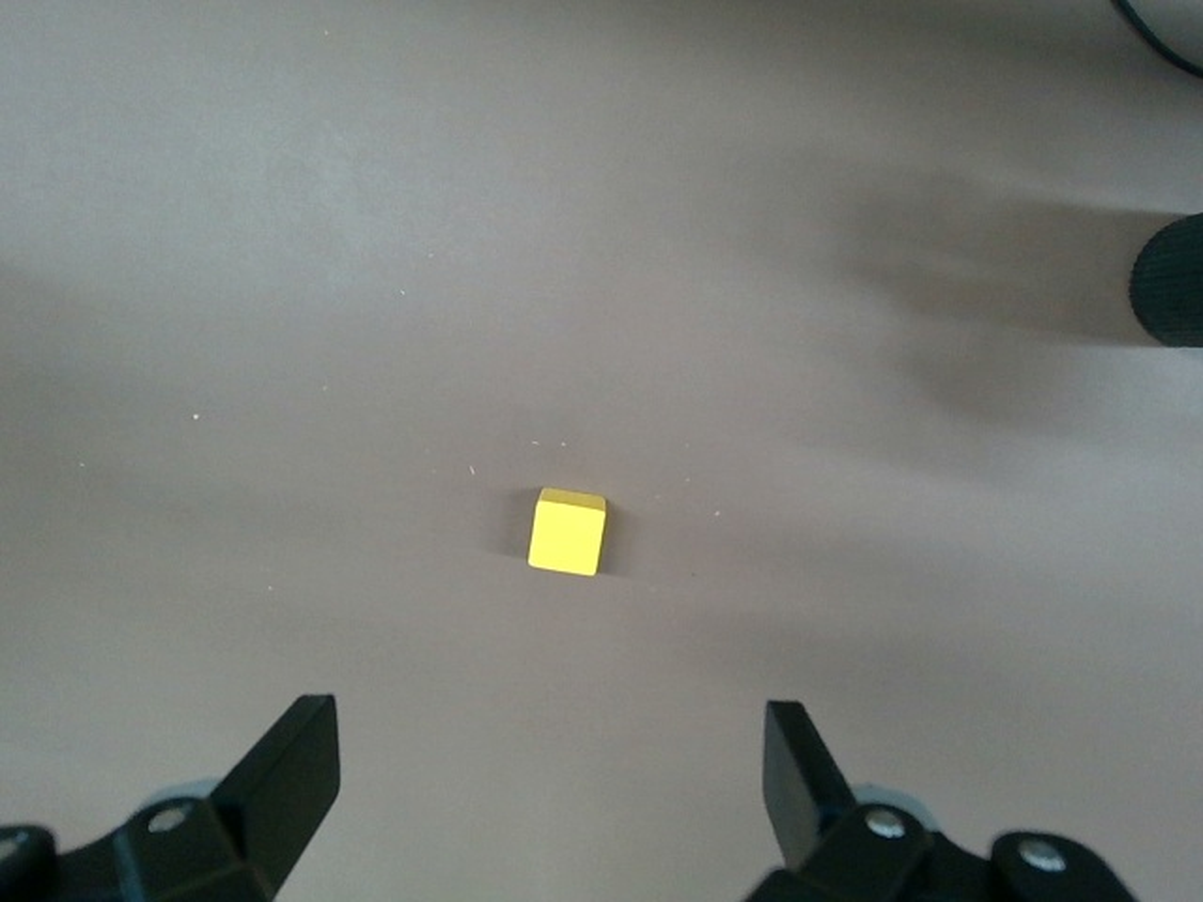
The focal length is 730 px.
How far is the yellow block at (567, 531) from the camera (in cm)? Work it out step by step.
Actual size: about 4.9 cm
Opposite edges: (535, 526), (602, 537)
Size in the image = sqrt((602 - 535)^2 + (537 - 526)^2) = 68 px
Distance = focal length * actual size / size in the image = 730 * 4.9 / 68 = 52.6 cm
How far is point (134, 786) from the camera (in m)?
0.620
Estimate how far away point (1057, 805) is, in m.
0.602
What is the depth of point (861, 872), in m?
0.094
